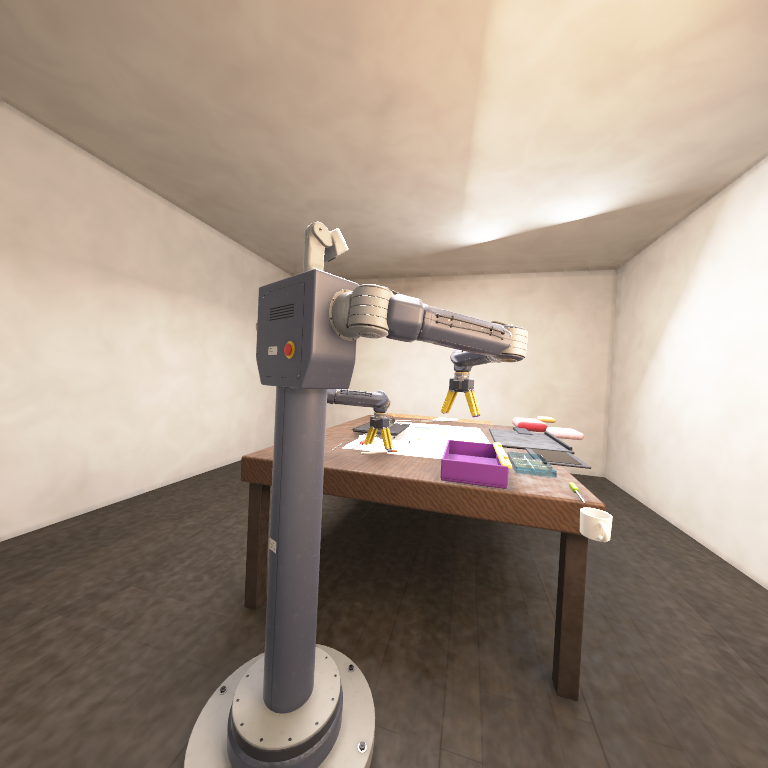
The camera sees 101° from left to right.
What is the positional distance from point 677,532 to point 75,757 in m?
3.565

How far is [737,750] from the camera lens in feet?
3.176

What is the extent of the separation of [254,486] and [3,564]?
1557 mm

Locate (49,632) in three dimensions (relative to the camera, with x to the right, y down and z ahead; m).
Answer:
(-1.366, 1.015, 1.269)

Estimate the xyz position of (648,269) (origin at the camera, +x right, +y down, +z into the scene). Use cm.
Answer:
(270.6, -117.1, 318.0)

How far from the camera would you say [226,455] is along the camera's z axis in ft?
11.934

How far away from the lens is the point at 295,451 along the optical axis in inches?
34.19

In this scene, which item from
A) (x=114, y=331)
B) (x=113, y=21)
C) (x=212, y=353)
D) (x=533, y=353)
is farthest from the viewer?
(x=533, y=353)

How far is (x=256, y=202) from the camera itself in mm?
2745

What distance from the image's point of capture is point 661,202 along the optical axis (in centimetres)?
245.6

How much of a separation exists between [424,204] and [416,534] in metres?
2.642

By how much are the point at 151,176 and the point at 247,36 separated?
161.4cm

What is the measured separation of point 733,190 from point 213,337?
14.865 ft

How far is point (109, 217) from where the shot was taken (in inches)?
92.62

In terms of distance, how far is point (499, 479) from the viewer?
3.742ft

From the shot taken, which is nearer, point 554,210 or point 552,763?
point 552,763

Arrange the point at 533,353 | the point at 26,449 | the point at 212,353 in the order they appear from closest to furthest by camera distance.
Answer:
the point at 26,449 < the point at 212,353 < the point at 533,353

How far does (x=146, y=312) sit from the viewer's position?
104.61 inches

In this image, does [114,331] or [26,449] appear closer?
[26,449]

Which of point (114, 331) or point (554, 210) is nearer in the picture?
point (114, 331)

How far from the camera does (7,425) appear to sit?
1.887m

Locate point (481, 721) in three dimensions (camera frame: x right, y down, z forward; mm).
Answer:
(318, 1102, 1015)

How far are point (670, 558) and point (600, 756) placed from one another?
169.4 centimetres
